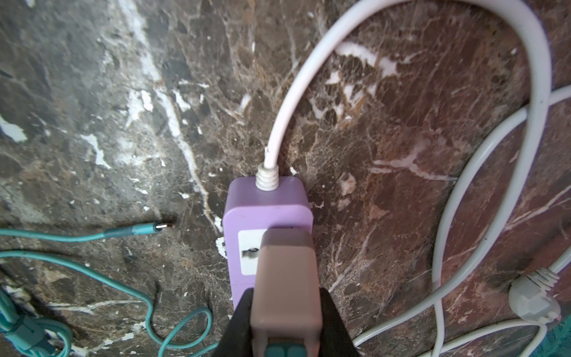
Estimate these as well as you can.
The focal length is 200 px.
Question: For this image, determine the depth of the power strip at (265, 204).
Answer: 0.103 metres.

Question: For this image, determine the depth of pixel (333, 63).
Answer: 0.103 metres.

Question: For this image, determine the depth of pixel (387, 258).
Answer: 0.178 metres.

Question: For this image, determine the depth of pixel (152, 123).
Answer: 0.107 metres.

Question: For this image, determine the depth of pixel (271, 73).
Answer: 0.102 metres.

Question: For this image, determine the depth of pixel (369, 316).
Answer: 0.219 metres.

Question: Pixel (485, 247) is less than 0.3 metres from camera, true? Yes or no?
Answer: Yes.

